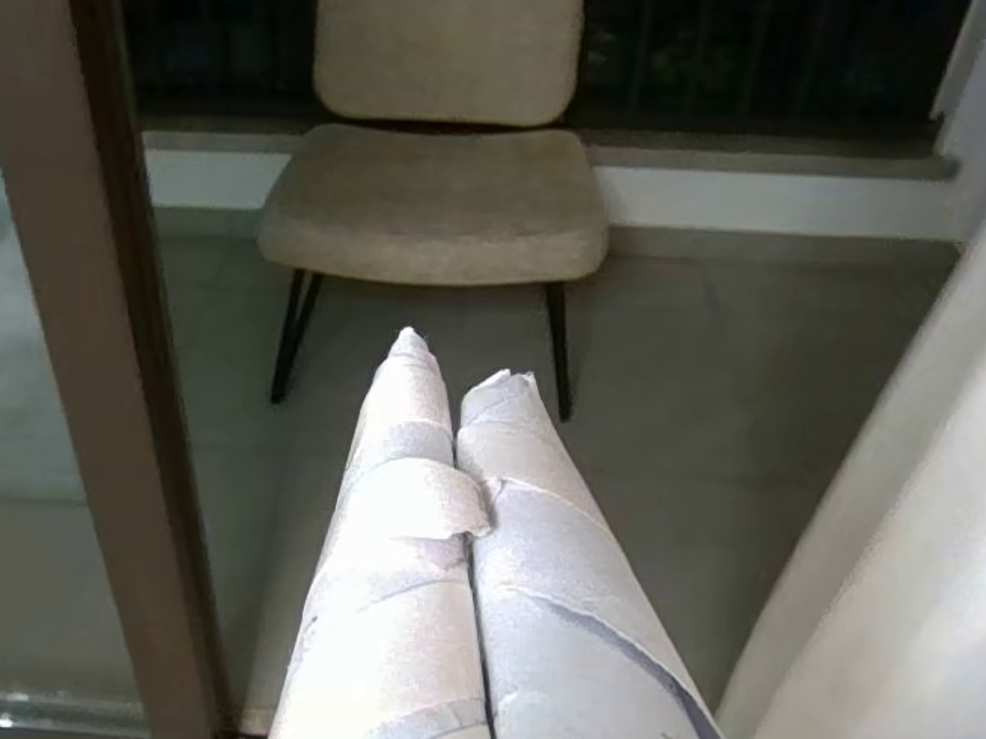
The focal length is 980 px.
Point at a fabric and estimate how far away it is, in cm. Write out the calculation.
Pixel: (396, 206)
Endpoints: (268, 200), (603, 211)
Size in the image = √((603 - 268)² + (211 - 200)²) = 335 px
Real size ≈ 61.6 cm
Depth = focal length × real size / size in the image = 980 × 61.6 / 335 = 180.2 cm
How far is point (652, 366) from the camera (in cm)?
204.5
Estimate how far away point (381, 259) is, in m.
1.760
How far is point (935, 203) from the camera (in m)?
2.290
